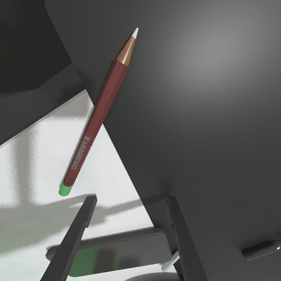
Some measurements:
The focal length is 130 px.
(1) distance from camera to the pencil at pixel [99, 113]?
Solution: It's about 82 millimetres away.
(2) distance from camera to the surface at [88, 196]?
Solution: It's about 125 millimetres away.
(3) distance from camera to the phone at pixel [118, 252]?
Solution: It's about 164 millimetres away.
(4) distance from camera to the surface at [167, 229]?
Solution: It's about 159 millimetres away.
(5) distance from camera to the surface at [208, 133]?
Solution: It's about 101 millimetres away.
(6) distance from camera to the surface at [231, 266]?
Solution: It's about 215 millimetres away.
